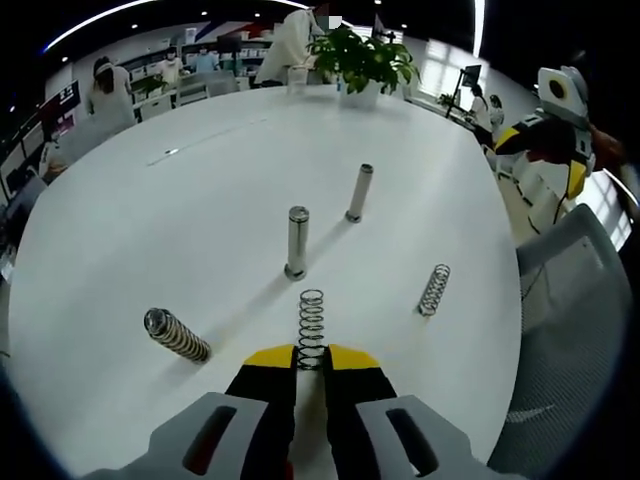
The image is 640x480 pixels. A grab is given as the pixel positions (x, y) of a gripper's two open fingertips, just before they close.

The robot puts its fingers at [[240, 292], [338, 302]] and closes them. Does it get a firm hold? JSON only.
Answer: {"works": false, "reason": "misses"}

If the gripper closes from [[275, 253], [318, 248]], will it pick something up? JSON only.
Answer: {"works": true}

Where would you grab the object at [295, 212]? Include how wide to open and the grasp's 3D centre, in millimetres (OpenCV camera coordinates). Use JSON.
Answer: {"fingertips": [[254, 246], [338, 248]], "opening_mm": 55, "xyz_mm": [-12, -1, 138]}

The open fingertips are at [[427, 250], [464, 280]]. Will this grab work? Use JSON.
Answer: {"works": false, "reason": "slips"}

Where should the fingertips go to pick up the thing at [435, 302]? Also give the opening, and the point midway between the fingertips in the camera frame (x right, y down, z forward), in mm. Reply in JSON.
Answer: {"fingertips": [[417, 276], [451, 300]], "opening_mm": 39, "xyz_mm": [102, 33, 157]}

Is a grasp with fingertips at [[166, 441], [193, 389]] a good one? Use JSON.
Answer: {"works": false, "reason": "misses"}

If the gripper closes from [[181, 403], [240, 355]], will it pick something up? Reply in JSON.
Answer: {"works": false, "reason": "misses"}

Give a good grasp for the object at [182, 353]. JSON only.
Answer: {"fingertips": [[168, 370], [200, 313]]}

